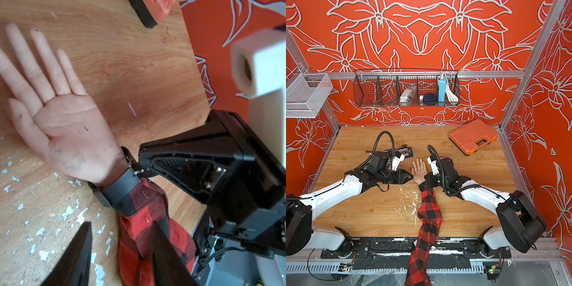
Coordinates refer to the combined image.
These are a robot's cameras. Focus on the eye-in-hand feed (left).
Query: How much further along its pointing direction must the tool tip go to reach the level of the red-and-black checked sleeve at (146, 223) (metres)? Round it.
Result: about 0.07 m
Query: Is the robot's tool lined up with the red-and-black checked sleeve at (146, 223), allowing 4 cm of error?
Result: no
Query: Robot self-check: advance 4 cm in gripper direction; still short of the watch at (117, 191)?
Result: yes
